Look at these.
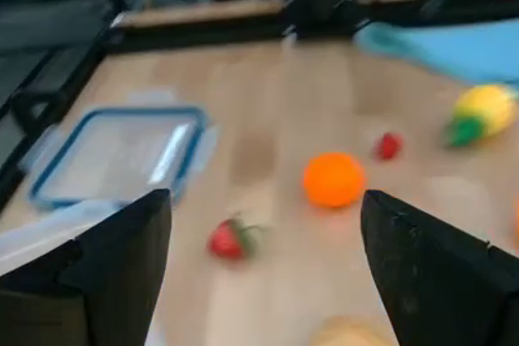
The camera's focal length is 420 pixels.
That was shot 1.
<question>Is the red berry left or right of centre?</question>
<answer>right</answer>
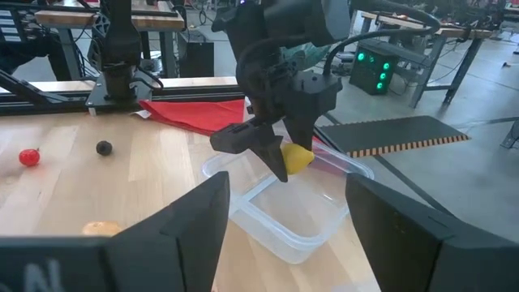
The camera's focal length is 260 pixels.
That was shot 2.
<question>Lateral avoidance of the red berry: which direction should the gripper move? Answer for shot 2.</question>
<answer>right</answer>
